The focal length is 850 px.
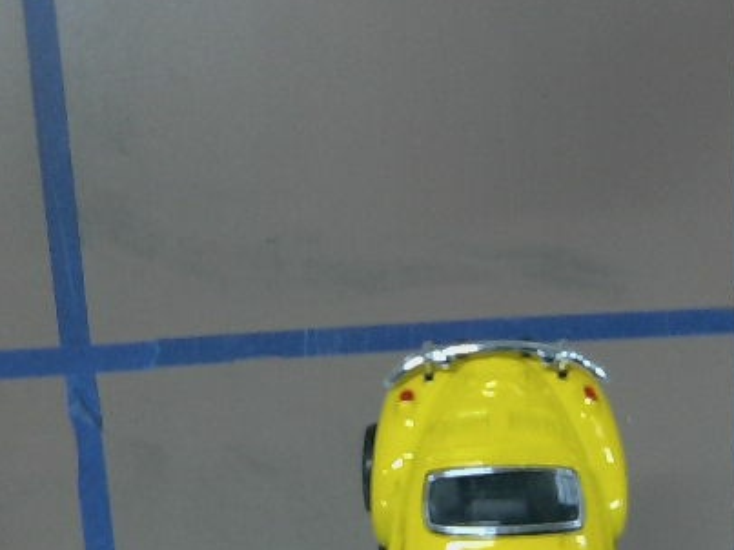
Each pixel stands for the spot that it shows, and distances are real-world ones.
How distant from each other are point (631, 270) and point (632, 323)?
0.063 ft

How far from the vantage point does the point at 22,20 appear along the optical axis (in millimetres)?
288

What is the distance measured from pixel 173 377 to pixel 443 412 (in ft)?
0.56

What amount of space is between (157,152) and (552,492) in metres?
0.20

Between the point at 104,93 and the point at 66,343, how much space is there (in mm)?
85

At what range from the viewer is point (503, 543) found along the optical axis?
134mm

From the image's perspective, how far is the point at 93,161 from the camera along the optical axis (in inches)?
11.49

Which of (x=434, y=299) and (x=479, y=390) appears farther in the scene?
(x=434, y=299)

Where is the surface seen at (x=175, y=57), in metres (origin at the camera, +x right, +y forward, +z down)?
(-0.062, 0.289, -0.071)

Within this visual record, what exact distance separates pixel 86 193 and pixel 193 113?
0.04 meters

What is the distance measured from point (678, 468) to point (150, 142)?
0.726 feet

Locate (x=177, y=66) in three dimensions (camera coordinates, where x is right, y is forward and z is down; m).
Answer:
(-0.062, 0.290, -0.068)

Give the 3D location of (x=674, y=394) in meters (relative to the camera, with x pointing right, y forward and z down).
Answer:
(0.114, 0.303, 0.044)

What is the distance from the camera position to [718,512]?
1.009ft

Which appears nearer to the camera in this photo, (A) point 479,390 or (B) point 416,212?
(A) point 479,390

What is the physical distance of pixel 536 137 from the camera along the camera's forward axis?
294 millimetres

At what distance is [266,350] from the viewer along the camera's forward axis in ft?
0.98

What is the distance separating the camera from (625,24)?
291 mm

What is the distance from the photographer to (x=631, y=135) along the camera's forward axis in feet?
0.97

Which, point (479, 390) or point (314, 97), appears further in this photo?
point (314, 97)

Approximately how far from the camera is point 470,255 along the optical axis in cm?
29.7
